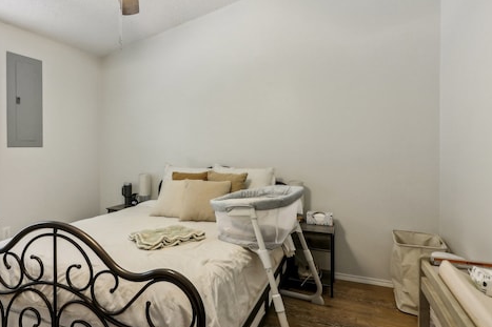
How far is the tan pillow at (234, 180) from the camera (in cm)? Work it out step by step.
Endpoints: (207, 179), (246, 183)
Real size ≈ 37.1 cm
Size in the image = √((246 − 207)² + (183 − 179)²) = 39 px
Focal length ≈ 300 px
Distance = focal length × real size / size in the image = 300 × 37.1 / 39 = 285.4 cm
